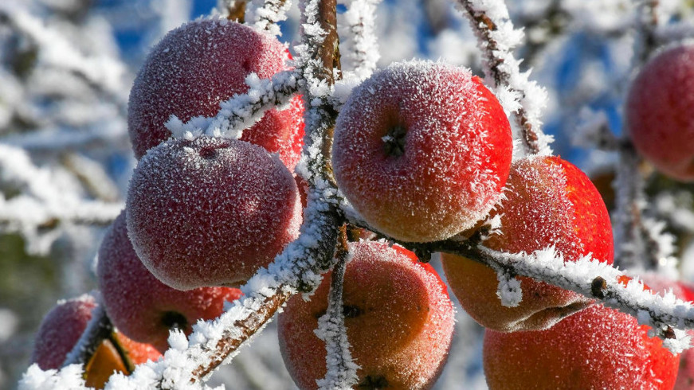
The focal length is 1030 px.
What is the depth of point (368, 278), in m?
0.426
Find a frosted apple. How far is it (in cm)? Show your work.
Location: (421, 150)
Edges: (409, 239), (434, 63)
Apparent span = sqrt((434 - 409)^2 + (239 - 63)^2) = 178 px
Physical span ≈ 6.4 cm
Depth = focal length * physical span / apparent span = 1030 * 6.4 / 178 = 37.0 cm
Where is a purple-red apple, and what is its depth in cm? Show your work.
Location: (211, 212)
Edges: (127, 220), (300, 200)
Apparent span = sqrt((300 - 127)^2 + (220 - 200)^2) = 174 px
Physical span ≈ 6.7 cm
Depth = focal length * physical span / apparent span = 1030 * 6.7 / 174 = 39.7 cm
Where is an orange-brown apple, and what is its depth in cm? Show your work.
Location: (532, 229)
Edges: (486, 326), (580, 170)
Apparent span = sqrt((580 - 486)^2 + (326 - 170)^2) = 182 px
Physical span ≈ 7.2 cm
Depth = focal length * physical span / apparent span = 1030 * 7.2 / 182 = 40.7 cm
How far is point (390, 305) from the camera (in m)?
0.425
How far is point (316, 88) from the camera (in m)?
0.391
